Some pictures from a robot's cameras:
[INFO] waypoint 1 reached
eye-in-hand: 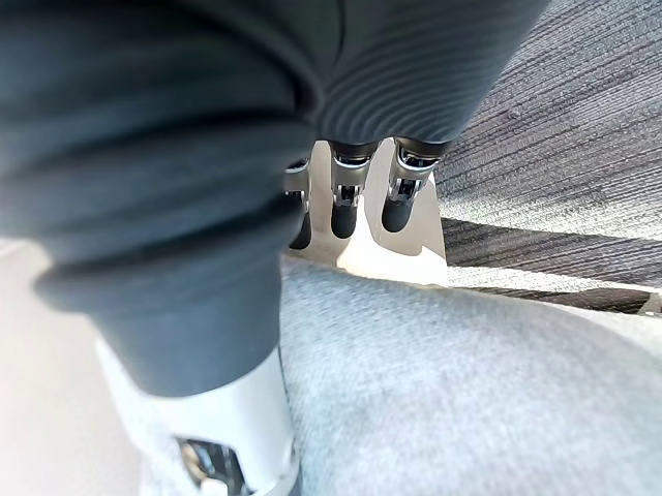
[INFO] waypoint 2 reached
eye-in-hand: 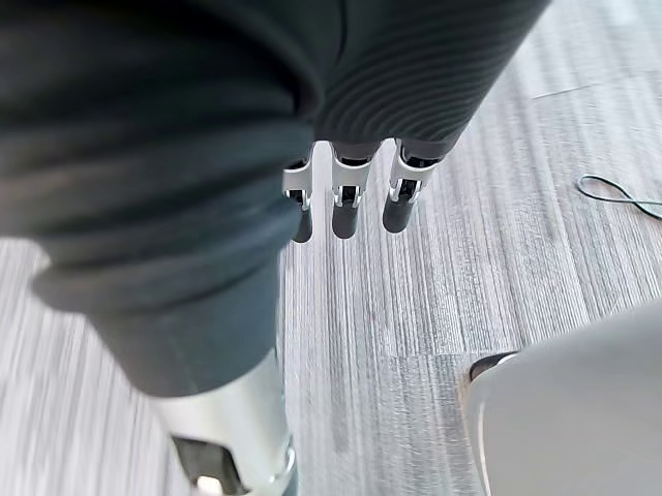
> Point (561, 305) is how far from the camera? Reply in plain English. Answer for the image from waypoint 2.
0.474 m, roughly.
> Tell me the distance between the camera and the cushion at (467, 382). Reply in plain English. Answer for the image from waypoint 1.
About 0.102 m.
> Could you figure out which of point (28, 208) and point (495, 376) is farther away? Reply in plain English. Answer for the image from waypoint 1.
Point (495, 376) lies farther out.
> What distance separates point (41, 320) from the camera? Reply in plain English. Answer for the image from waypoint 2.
0.915 m or so.
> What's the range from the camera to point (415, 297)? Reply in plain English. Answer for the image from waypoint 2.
Looks like 0.544 m.
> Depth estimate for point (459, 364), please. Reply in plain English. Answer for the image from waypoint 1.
It's roughly 0.105 m from the lens.
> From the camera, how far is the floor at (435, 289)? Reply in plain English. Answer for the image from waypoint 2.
The floor at (435, 289) sits about 0.537 m away.
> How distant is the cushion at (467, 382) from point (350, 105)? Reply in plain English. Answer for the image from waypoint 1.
0.092 m
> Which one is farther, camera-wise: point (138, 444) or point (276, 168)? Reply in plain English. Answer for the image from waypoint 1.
The more distant is point (138, 444).
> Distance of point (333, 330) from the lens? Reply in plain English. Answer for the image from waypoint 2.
The depth is 0.575 m.
